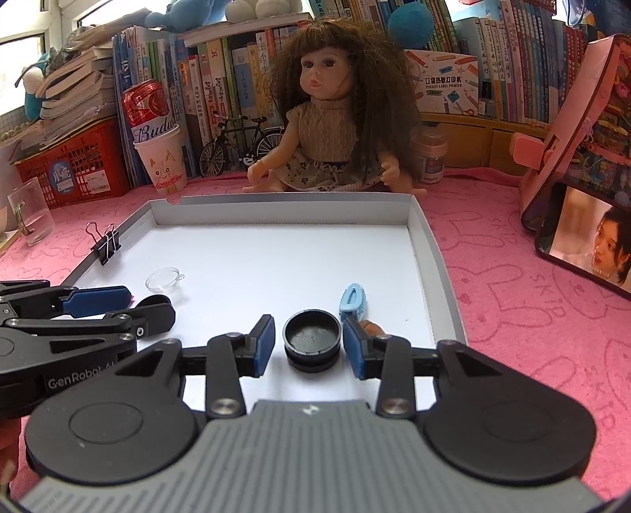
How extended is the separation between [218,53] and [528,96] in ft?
1.704

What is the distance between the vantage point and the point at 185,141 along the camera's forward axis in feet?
1.456

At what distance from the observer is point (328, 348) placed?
147 mm

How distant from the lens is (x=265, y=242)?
10.90 inches

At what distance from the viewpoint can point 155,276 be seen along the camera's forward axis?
9.50 inches

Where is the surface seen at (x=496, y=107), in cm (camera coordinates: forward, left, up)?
(35.0, -28.7, 22.4)

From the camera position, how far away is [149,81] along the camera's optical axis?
0.326 meters

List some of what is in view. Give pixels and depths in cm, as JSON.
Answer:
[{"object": "tray", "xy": [276, 205], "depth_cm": 29.5}, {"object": "light blue hair clip", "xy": [353, 302], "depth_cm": 19.0}]

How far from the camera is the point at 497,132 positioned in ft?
1.177

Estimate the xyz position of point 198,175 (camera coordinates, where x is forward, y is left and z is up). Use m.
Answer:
(0.476, 0.197, 0.132)

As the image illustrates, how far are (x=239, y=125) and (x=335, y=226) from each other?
274 millimetres

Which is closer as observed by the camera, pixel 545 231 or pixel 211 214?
pixel 545 231

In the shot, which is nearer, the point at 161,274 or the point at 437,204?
the point at 161,274

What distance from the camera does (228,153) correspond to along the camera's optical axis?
1.441 feet

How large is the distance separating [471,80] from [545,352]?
382 mm

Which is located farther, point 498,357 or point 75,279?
point 75,279

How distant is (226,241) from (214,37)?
33.9 centimetres

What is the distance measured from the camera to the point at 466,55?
13.68 inches
